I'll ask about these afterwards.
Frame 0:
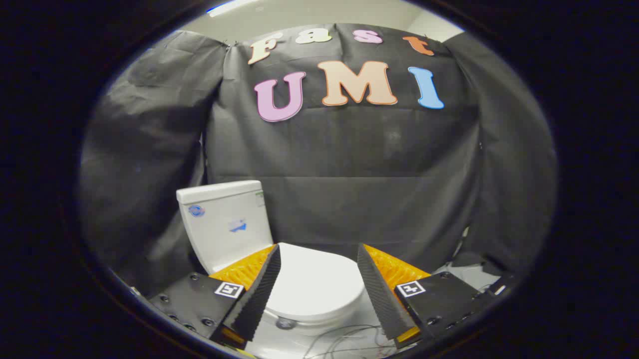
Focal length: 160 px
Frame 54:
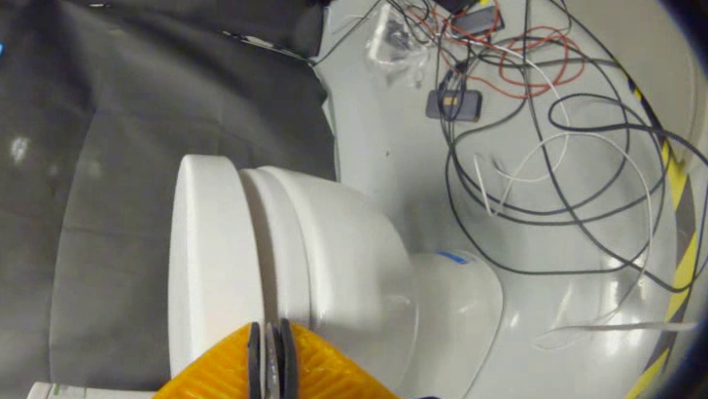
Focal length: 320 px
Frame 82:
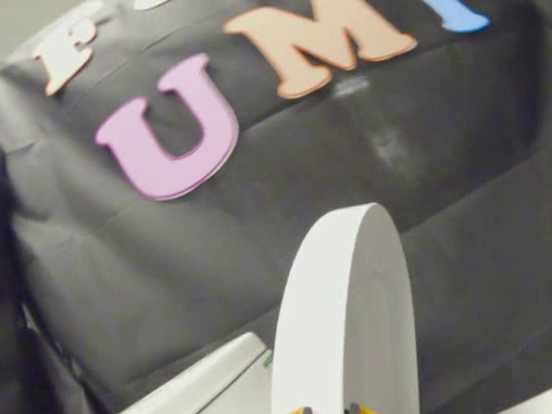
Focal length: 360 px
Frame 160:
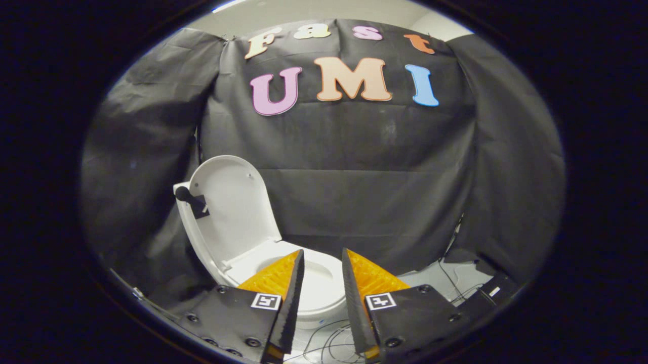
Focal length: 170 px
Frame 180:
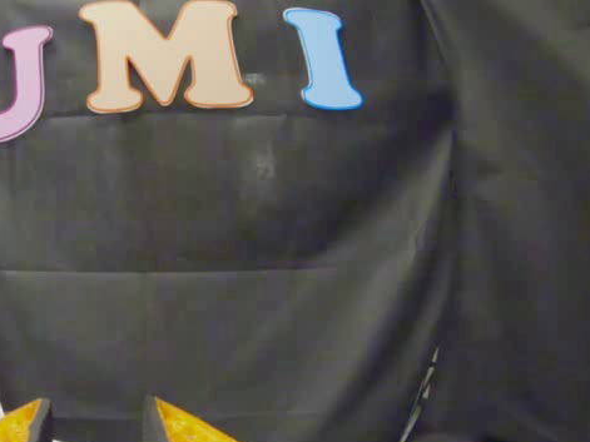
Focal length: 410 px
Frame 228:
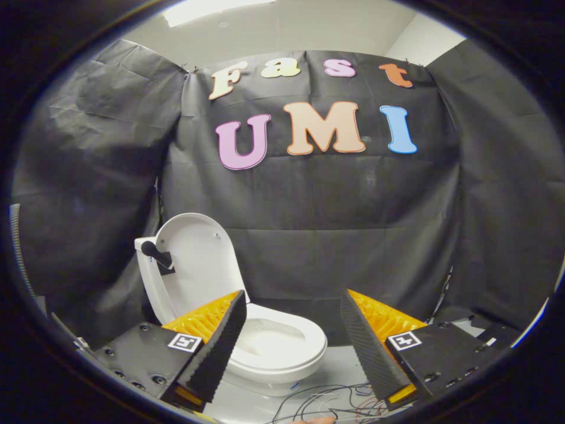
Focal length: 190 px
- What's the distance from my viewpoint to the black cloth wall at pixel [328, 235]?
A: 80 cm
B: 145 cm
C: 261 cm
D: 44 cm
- A
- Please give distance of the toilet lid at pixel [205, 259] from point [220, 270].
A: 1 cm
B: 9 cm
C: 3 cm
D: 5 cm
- B
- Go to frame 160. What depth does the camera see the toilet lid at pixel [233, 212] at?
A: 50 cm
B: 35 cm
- A
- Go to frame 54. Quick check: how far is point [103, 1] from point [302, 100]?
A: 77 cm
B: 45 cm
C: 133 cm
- A
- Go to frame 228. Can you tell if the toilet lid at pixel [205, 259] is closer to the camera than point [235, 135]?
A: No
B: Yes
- B
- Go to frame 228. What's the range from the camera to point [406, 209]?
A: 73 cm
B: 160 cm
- A
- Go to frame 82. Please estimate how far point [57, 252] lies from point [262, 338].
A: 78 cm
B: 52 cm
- B
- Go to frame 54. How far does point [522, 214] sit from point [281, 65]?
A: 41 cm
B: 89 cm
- B
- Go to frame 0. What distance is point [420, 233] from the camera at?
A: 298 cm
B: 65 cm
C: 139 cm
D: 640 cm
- B
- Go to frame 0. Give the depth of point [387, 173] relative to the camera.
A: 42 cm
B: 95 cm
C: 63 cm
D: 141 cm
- C
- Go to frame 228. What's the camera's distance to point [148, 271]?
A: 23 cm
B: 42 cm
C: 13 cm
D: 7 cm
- B
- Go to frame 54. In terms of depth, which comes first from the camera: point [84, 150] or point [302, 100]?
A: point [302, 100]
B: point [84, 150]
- B
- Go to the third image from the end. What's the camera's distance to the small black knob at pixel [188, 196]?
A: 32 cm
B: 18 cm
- A
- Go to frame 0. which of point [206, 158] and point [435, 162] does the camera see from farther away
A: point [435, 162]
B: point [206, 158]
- B
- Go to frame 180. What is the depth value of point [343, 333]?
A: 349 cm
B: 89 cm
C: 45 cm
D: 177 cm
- B
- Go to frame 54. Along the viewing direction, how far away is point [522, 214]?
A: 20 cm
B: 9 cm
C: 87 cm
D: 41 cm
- D
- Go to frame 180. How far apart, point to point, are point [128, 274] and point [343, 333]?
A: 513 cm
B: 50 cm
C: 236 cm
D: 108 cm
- B
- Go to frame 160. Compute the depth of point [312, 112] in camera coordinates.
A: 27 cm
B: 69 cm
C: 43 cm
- B
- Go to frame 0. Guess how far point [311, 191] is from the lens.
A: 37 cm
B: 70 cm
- B
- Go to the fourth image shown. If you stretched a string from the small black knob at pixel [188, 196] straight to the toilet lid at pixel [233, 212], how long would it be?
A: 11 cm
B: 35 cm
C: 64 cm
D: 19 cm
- D
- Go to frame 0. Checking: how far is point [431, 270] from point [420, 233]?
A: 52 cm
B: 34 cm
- B
